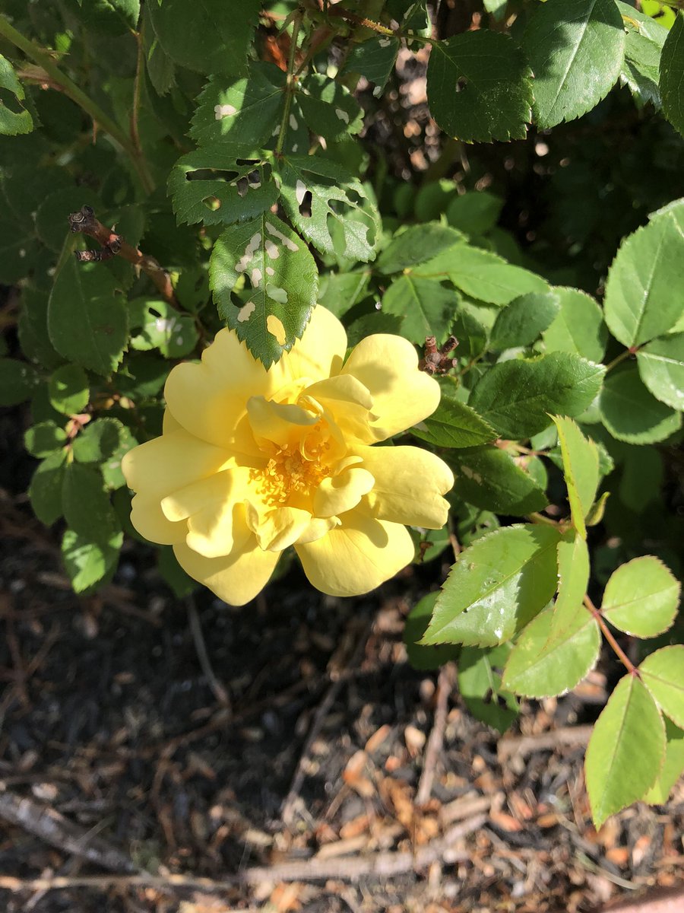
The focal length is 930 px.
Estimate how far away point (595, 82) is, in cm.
19.9
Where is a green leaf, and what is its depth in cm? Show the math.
Position in the image: (623, 750)
Opposite edges: (597, 827), (639, 679)
Span in the image = sqrt((639 - 597)**2 + (827 - 679)**2) = 154 px
Real span ~ 3.8 cm
Depth = focal length * real span / span in the image = 930 * 3.8 / 154 = 22.9 cm
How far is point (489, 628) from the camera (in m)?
0.21
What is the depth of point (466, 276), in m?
0.26
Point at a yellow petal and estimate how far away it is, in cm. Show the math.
Position in the image: (356, 555)
Opposite edges: (304, 571), (410, 539)
Span in the image = sqrt((410 - 304)**2 + (571 - 539)**2) = 111 px
Real span ~ 2.5 cm
Depth = focal length * real span / span in the image = 930 * 2.5 / 111 = 20.9 cm
